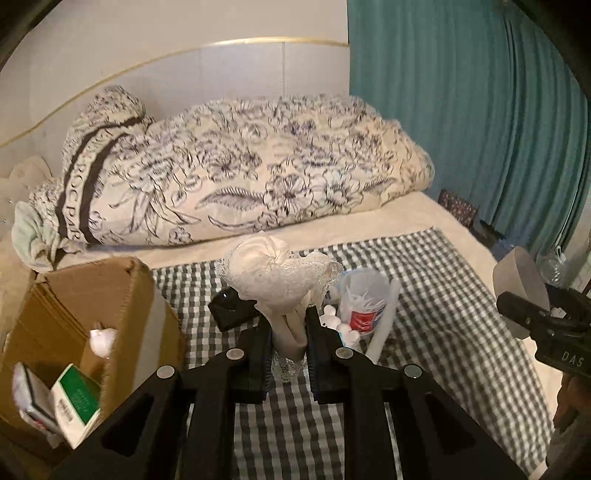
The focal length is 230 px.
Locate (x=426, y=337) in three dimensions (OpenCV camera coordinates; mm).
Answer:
(204, 123, 269)

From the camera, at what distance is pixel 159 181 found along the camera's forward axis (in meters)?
0.40

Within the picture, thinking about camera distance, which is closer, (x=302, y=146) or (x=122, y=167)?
(x=122, y=167)

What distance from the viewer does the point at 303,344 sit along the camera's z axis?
100mm

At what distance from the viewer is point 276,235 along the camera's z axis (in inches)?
18.68

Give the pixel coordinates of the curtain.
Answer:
[461,110]

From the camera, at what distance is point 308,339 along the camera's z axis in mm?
90

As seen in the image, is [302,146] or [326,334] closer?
[326,334]

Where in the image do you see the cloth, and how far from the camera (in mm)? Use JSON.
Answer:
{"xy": [284, 273], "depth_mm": 99}

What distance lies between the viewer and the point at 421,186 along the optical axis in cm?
59.4

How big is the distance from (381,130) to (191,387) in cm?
71.9

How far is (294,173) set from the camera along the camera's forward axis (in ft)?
1.52

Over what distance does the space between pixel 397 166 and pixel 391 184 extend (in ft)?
0.21

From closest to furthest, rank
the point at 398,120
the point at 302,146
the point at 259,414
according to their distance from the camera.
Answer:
1. the point at 259,414
2. the point at 302,146
3. the point at 398,120

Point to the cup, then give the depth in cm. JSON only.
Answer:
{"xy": [364, 299], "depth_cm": 24.8}

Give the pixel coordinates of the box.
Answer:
[74,314]

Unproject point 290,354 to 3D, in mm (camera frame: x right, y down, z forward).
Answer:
(2, 46, 98)

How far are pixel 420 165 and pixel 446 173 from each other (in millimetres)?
1204

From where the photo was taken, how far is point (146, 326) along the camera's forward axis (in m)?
0.18

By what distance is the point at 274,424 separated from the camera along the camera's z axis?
202mm

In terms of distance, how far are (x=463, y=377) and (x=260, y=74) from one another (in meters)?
1.25
